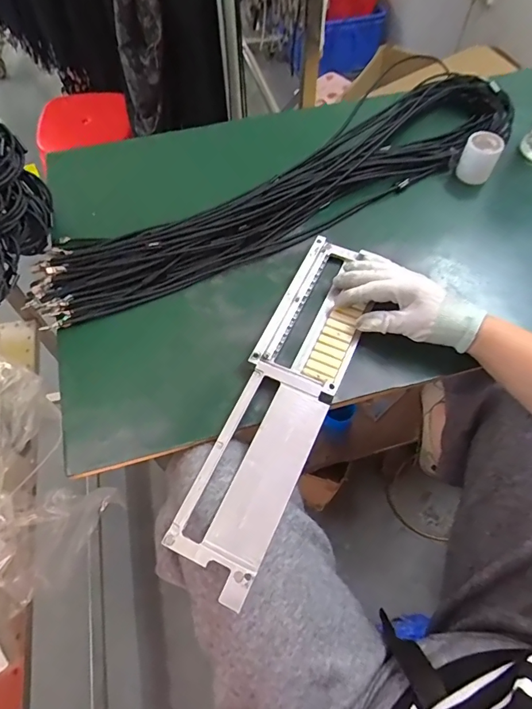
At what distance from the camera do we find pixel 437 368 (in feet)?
1.64

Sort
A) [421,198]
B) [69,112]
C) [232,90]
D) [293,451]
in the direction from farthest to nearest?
[69,112] → [232,90] → [421,198] → [293,451]

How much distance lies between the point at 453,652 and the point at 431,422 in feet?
1.69

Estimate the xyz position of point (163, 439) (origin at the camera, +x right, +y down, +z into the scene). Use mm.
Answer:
(-106, 88, 460)

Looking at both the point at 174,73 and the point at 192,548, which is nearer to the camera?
the point at 192,548

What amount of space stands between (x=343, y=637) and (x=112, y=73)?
1.51 meters

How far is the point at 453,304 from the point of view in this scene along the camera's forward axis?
480 millimetres

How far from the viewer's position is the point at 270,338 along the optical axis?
1.623ft

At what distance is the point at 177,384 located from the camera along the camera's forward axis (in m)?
0.49

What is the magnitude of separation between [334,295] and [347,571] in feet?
2.88

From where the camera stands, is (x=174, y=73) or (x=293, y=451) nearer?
(x=293, y=451)

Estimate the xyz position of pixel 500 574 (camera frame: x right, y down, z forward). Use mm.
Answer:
(244, 229, 462)

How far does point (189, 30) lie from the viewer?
2.931 ft

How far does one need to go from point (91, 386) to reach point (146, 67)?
2.677ft

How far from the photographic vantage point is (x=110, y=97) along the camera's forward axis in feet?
4.30

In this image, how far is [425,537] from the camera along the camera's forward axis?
1156mm

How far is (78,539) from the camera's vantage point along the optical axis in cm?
77.6

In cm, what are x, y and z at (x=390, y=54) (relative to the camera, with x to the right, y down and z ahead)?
(43.7, -104.9, 155.3)

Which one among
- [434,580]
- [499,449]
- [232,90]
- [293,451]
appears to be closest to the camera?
[293,451]

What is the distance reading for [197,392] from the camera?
48.6 cm

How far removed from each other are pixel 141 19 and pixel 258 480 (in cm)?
96.8

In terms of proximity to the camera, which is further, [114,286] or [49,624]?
[49,624]

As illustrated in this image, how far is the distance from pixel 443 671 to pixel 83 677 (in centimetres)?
98.1
